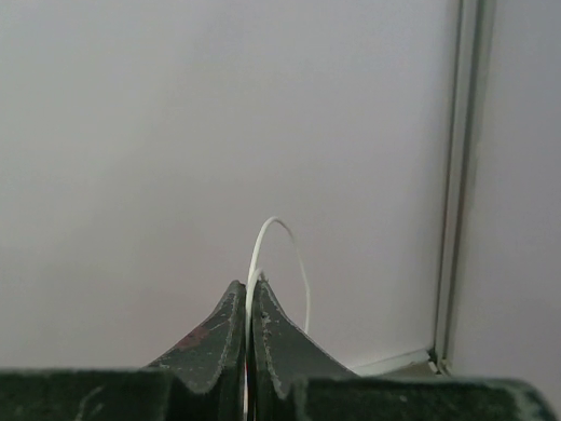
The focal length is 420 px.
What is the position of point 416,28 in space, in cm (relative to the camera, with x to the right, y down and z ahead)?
(15.8, -21.1, 50.7)

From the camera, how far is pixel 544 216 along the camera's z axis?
1.599 feet

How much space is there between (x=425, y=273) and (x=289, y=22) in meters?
0.461

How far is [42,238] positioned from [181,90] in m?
0.269

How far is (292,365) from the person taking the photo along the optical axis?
0.251 feet

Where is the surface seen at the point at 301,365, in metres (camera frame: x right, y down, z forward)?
(0.004, 0.028, 0.077)

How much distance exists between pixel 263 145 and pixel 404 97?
0.614 feet

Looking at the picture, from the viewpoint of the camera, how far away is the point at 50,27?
1.391ft

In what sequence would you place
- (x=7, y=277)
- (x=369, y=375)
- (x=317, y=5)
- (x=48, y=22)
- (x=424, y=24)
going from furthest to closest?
(x=369, y=375), (x=7, y=277), (x=424, y=24), (x=317, y=5), (x=48, y=22)

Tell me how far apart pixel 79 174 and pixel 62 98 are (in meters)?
0.092

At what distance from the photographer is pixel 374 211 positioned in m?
0.628

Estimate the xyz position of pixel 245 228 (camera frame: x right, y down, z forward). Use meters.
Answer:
(-0.050, 0.026, 0.595)

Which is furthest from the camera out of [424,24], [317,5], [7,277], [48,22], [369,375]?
[369,375]

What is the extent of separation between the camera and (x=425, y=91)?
550mm

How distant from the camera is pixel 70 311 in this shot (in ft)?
1.978

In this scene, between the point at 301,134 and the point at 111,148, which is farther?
the point at 301,134

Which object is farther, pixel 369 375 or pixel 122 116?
pixel 369 375

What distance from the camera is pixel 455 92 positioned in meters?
0.550

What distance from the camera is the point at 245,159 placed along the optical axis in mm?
543

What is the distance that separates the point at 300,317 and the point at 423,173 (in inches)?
11.98

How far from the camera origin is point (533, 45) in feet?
1.486

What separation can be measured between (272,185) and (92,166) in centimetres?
22.8

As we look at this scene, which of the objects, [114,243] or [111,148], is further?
[114,243]
